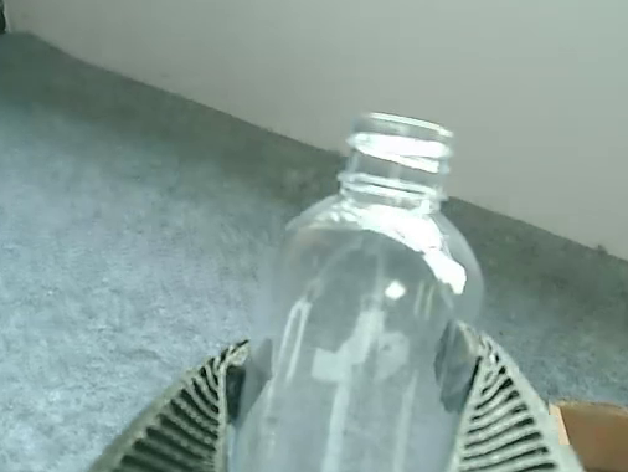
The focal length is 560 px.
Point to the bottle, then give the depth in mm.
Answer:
(365,349), 123 mm

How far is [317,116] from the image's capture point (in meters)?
0.533

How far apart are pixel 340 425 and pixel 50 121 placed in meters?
0.491

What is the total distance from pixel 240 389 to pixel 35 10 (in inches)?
27.32

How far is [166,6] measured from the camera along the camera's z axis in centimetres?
57.3

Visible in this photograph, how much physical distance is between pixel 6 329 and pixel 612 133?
414 mm

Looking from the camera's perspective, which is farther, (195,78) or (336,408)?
(195,78)

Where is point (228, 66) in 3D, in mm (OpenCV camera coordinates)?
(-84, -168, 564)

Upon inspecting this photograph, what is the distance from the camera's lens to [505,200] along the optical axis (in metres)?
0.467

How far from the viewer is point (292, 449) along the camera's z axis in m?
0.131

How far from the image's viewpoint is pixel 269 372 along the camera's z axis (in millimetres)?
131

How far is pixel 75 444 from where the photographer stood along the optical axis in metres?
0.260

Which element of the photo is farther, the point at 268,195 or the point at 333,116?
the point at 333,116

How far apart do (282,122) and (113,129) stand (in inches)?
6.09

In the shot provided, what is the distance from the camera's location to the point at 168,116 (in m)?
0.566

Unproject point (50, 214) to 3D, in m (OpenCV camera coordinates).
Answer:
(-0.184, -0.015, 0.407)

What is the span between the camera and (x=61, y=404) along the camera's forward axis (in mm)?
276

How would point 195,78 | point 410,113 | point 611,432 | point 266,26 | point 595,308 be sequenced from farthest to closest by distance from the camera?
point 195,78 → point 266,26 → point 410,113 → point 595,308 → point 611,432
